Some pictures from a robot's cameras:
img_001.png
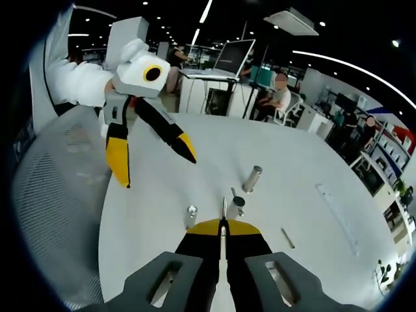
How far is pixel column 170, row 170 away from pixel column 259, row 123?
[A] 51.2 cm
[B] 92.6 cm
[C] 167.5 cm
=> [A]
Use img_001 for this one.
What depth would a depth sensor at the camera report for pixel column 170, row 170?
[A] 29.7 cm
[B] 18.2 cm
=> [A]
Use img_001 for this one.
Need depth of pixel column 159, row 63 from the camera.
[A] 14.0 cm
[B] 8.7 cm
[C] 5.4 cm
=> [A]
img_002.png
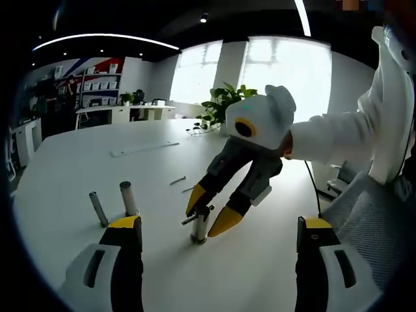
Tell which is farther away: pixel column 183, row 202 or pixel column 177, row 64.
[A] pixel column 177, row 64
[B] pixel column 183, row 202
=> [A]
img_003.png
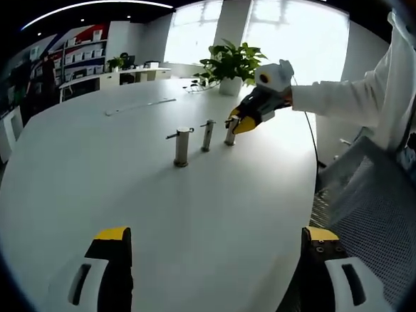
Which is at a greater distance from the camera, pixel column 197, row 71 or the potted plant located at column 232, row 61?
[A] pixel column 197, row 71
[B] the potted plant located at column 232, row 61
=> [A]
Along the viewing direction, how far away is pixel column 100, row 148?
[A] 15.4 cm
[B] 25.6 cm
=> [B]
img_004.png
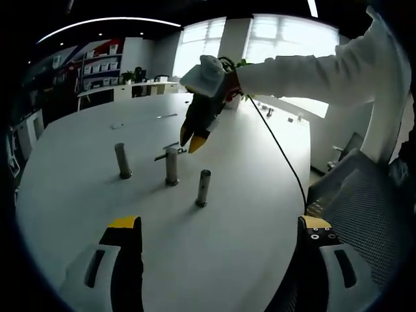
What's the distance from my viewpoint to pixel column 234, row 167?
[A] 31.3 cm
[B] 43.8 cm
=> [A]
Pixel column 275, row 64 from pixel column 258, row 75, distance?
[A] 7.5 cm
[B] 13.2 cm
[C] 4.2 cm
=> [C]
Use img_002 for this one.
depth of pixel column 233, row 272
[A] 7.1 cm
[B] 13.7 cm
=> [B]
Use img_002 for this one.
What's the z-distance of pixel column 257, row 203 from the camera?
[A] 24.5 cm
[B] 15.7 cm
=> [B]
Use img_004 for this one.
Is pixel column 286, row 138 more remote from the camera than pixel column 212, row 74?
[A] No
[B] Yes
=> [B]
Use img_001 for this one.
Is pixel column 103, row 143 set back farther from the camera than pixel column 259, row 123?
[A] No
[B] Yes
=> [A]
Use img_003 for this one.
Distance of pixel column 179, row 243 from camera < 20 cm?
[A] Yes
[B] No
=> [A]
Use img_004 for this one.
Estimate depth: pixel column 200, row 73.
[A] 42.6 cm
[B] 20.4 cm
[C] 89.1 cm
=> [B]
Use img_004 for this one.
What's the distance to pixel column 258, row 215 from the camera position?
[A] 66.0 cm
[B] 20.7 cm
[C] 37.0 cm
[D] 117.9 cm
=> [B]
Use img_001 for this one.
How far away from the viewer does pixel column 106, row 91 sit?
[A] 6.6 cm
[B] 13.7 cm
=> [B]
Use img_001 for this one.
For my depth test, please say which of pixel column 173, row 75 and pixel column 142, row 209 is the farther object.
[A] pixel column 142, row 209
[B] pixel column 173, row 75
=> [B]
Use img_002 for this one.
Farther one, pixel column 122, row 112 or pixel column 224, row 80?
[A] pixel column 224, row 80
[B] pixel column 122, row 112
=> [A]
